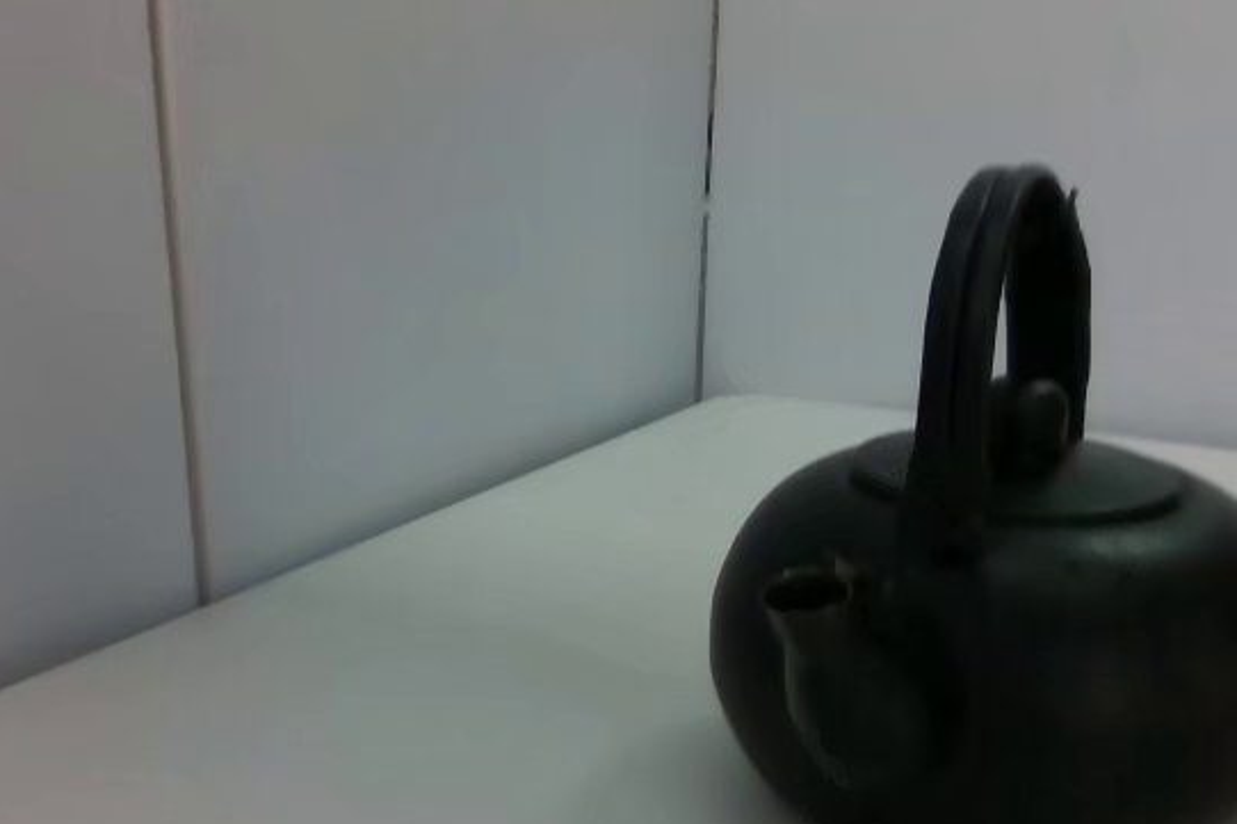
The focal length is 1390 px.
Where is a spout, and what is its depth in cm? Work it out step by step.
Position in the image: (859, 711)
Opposite edges: (786, 696), (901, 661)
Apparent span = sqrt((901 - 786)^2 + (696 - 661)^2) = 120 px
Actual span ≈ 2.4 cm
Distance from the camera = focal length * actual span / apparent span = 1390 * 2.4 / 120 = 27.8 cm
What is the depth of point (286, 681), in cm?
43.4
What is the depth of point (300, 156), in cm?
49.8
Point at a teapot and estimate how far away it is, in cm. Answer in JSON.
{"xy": [975, 624], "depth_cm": 28.4}
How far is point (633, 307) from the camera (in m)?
0.725
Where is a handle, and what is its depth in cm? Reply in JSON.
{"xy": [1012, 236], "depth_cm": 29.7}
